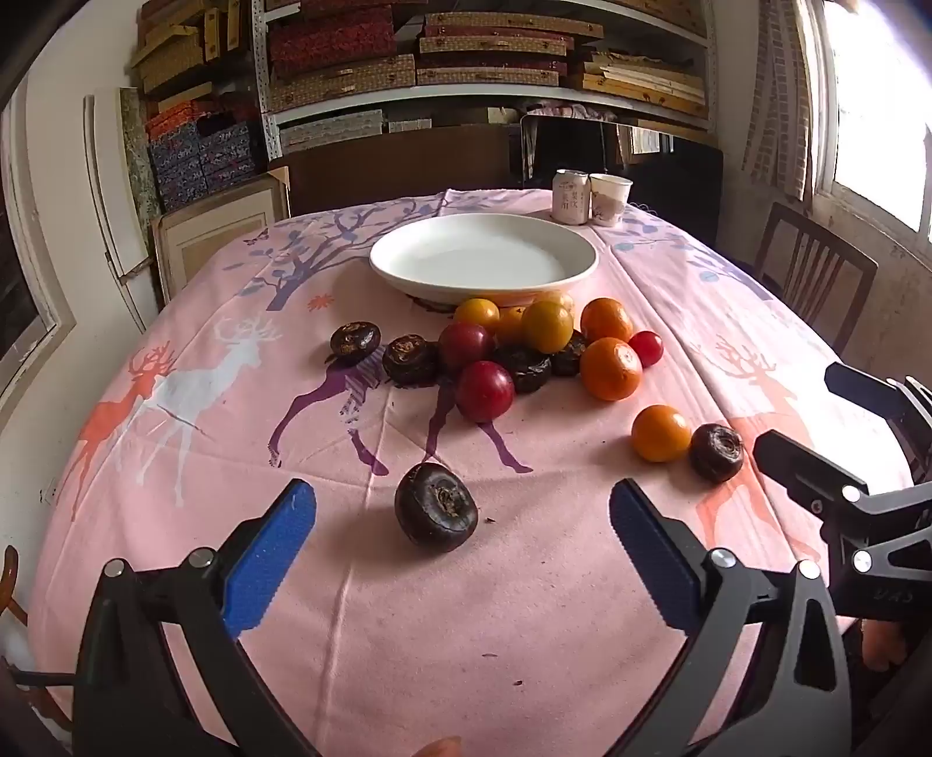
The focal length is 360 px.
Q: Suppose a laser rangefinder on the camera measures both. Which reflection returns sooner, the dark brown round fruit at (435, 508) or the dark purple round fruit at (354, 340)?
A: the dark brown round fruit
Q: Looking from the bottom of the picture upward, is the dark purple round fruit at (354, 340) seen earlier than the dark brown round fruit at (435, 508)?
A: no
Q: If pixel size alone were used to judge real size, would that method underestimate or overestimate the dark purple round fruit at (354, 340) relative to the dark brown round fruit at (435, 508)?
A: underestimate
